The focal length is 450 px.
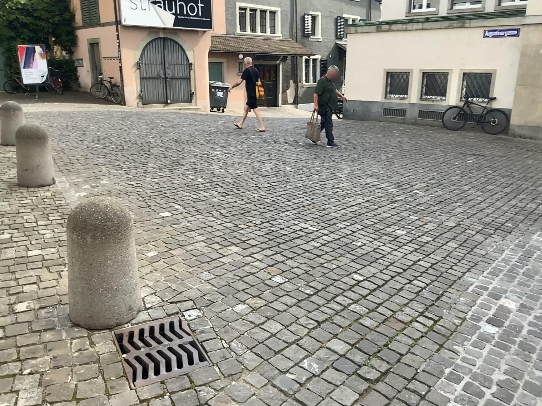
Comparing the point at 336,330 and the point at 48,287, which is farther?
the point at 48,287

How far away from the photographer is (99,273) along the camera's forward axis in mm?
2396

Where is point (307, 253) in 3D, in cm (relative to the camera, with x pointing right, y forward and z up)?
(33, 366, -41)

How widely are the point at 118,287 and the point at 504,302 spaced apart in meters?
2.55

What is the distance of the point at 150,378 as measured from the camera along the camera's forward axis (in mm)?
2100

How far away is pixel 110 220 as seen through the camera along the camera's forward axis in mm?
2369

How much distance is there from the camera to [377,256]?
12.2ft

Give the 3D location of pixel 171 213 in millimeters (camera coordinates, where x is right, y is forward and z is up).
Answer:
(-915, 4348, -100)

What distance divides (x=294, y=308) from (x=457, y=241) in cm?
220

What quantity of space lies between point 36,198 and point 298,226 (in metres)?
2.71

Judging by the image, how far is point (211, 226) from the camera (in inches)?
162

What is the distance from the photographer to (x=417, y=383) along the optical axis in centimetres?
220

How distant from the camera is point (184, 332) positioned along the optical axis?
249cm

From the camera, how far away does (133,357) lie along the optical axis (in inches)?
89.0

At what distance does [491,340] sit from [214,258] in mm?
1928

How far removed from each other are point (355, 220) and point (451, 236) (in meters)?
0.92

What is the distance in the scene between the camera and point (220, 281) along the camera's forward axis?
3.06m

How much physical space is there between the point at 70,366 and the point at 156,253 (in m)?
1.35

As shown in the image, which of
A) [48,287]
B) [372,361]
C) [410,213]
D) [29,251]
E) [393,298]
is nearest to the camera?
[372,361]

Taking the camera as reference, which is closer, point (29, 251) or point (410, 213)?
point (29, 251)

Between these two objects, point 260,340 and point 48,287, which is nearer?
point 260,340

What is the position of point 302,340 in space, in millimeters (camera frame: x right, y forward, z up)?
(197, 2449, -746)

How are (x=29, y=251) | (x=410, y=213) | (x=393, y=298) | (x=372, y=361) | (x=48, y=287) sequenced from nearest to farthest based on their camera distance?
(x=372, y=361)
(x=48, y=287)
(x=393, y=298)
(x=29, y=251)
(x=410, y=213)
